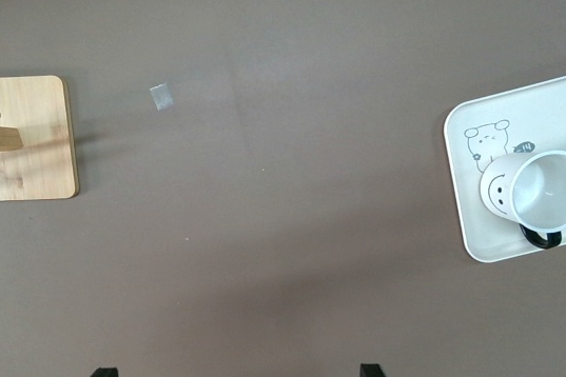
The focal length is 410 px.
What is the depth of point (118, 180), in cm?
55.4
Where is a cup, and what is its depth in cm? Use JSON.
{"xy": [540, 191], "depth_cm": 53.7}
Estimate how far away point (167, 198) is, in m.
0.56
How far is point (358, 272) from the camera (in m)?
0.57
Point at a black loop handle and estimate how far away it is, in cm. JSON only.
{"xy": [555, 242], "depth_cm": 49.1}
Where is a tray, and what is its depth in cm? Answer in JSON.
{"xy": [553, 114], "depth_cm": 52.6}
